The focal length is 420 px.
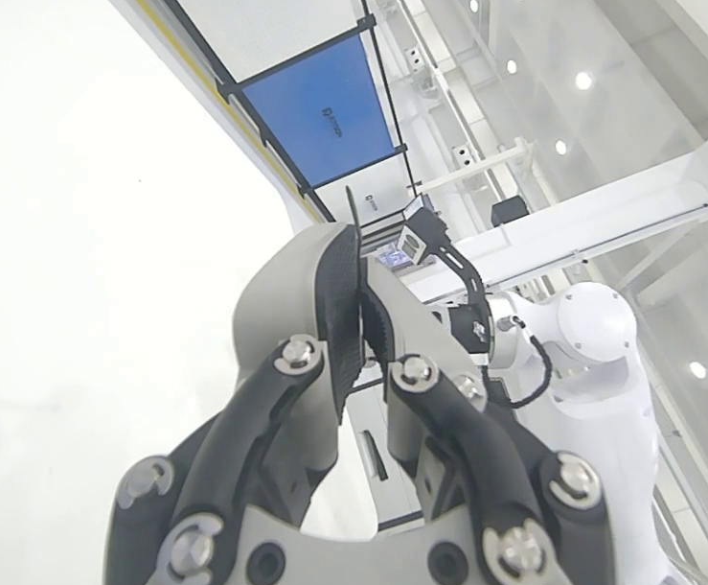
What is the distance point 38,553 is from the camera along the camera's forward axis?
201 mm

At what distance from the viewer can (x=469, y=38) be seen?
4.486 m

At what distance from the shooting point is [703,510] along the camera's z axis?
13.377 ft

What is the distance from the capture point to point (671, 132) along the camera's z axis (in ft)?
9.420

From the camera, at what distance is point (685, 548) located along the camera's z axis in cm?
443.5

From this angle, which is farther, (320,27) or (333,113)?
(333,113)

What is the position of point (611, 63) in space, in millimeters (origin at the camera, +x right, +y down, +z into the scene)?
(1973, -1772, 3070)

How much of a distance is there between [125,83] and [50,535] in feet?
1.126

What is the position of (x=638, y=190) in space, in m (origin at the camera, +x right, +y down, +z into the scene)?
(1.717, -0.641, 2.535)

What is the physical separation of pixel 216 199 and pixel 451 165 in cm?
435.1

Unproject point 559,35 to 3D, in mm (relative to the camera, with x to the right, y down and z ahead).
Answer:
(1769, -2221, 3399)

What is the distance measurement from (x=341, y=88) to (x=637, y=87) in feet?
7.562

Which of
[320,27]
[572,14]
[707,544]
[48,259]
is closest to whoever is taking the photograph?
[48,259]

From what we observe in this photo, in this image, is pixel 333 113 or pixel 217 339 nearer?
pixel 217 339

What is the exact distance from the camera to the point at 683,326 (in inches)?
146.07

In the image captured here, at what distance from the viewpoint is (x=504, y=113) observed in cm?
446.3

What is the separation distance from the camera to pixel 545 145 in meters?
4.126

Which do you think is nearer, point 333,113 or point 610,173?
point 333,113

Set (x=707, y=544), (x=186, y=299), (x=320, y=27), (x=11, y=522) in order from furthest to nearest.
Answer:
(x=707, y=544), (x=320, y=27), (x=186, y=299), (x=11, y=522)

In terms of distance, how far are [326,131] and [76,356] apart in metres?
2.491

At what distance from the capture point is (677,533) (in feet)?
14.572

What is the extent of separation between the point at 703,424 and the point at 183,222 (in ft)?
15.971

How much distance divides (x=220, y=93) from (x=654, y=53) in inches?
116.66
